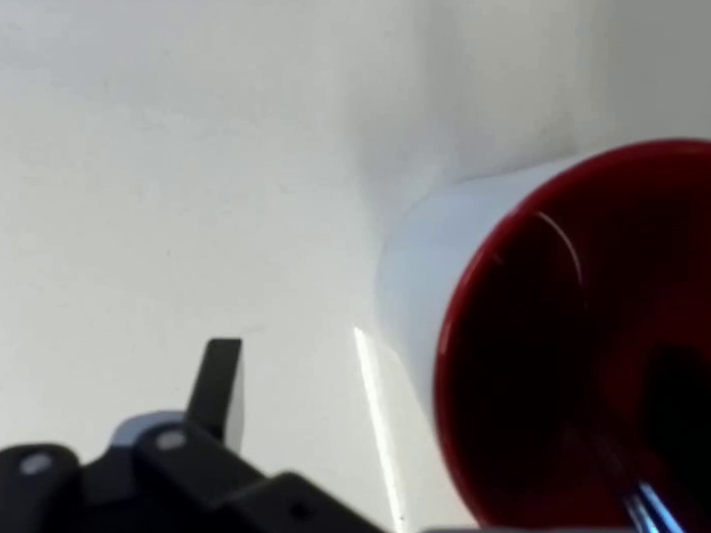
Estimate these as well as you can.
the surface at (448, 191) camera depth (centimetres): 24.4
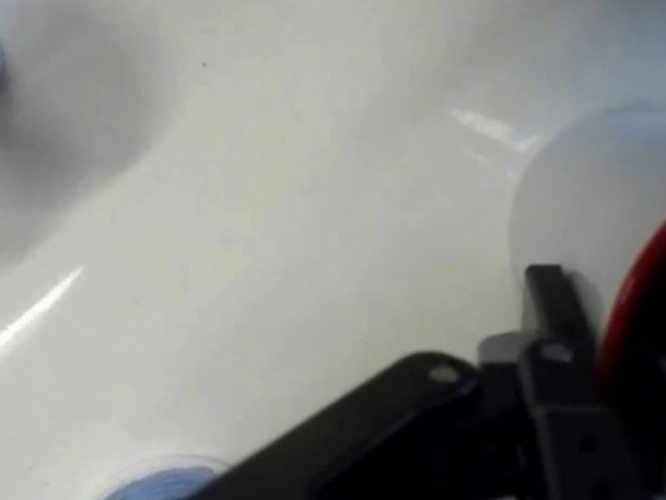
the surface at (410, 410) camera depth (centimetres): 11.0
